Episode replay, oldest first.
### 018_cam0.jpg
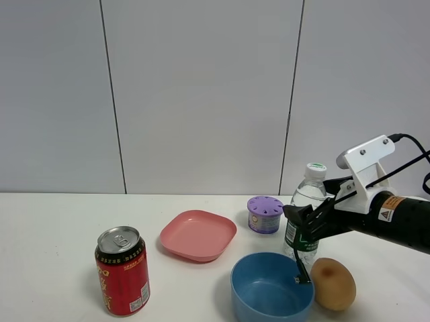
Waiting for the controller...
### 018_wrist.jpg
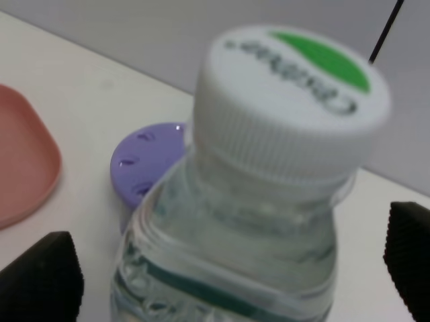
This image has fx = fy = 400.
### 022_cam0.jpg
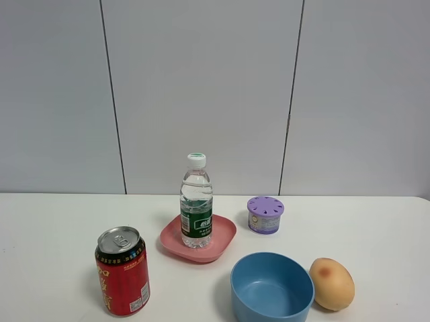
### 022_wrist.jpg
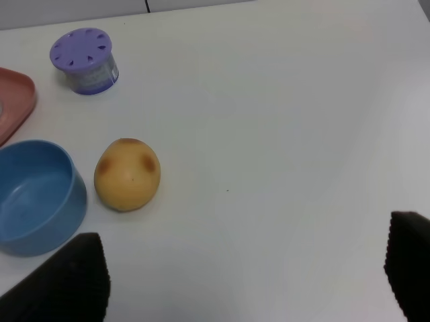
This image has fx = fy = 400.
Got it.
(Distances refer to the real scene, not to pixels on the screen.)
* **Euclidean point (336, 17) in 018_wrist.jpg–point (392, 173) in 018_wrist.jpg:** 140 millimetres.
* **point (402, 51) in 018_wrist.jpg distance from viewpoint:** 284 millimetres.
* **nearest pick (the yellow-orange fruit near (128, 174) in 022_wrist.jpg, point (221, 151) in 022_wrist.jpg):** The yellow-orange fruit near (128, 174) in 022_wrist.jpg.
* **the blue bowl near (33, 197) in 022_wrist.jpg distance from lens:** 446 millimetres.
